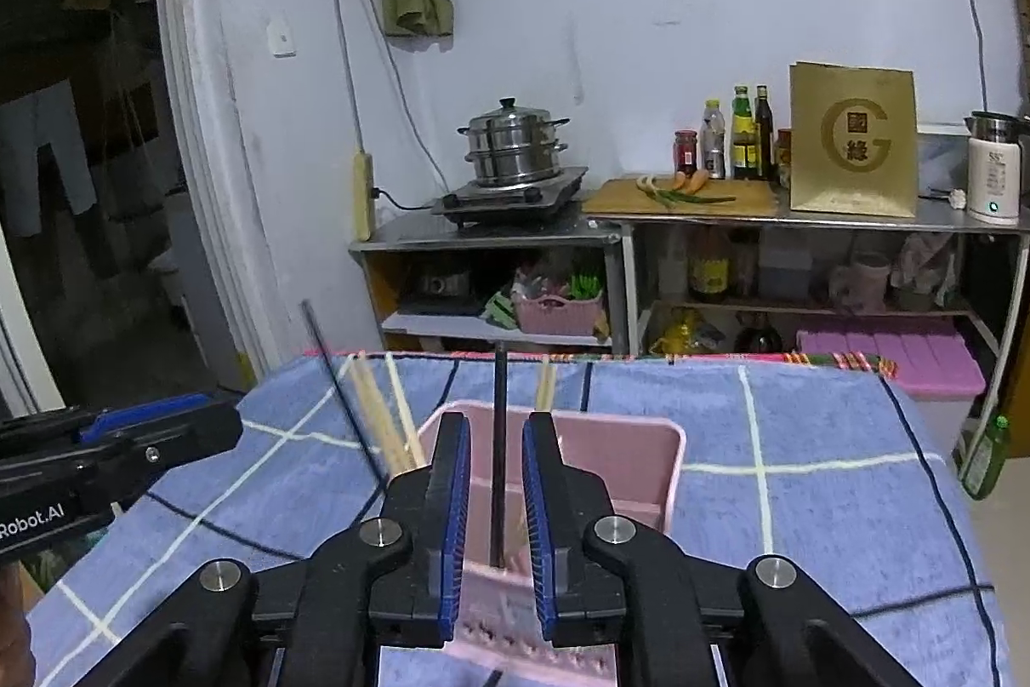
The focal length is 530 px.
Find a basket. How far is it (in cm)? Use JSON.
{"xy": [559, 316], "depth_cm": 128.0}
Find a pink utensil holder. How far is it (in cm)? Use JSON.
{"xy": [639, 455], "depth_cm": 27.4}
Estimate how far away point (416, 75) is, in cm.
166.3
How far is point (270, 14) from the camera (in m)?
1.096
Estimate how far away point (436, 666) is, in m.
0.273
